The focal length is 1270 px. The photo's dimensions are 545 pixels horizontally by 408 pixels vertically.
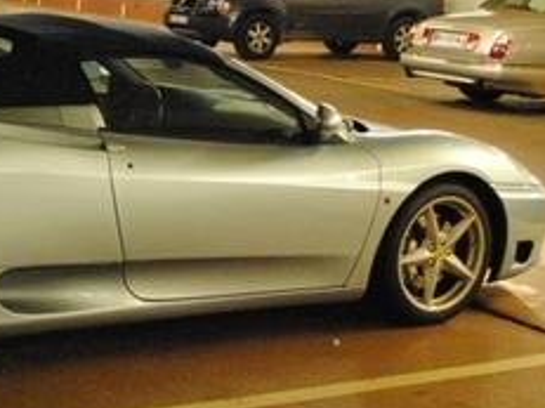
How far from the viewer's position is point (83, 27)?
18.9 ft

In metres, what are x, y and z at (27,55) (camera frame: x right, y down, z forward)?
(-1.04, -0.63, 5.31)

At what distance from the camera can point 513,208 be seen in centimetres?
653

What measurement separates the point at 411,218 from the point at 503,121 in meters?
9.13

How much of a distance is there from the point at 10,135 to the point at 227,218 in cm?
103

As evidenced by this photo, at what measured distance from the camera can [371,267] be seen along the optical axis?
6087mm

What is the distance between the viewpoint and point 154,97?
563 centimetres

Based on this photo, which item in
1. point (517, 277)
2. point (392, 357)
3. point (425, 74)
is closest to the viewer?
point (392, 357)

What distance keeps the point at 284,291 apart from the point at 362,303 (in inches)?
36.9

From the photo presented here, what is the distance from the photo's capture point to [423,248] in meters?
6.26

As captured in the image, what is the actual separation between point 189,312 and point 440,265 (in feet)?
4.70

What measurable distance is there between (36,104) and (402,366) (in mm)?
1973

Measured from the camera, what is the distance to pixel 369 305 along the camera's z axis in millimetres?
6561

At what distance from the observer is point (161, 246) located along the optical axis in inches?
208

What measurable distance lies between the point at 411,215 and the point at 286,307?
77 cm

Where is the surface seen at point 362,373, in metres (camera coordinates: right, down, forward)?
(0.38, 0.72, 5.57)

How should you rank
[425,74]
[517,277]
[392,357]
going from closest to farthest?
[392,357] → [517,277] → [425,74]

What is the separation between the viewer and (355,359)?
5.75 metres

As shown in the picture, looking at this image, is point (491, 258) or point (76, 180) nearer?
point (76, 180)

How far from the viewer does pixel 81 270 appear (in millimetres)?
5086

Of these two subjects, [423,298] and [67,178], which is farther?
[423,298]

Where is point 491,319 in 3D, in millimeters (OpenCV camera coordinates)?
(1098, 581, 6667)

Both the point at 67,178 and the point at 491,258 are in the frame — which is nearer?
the point at 67,178
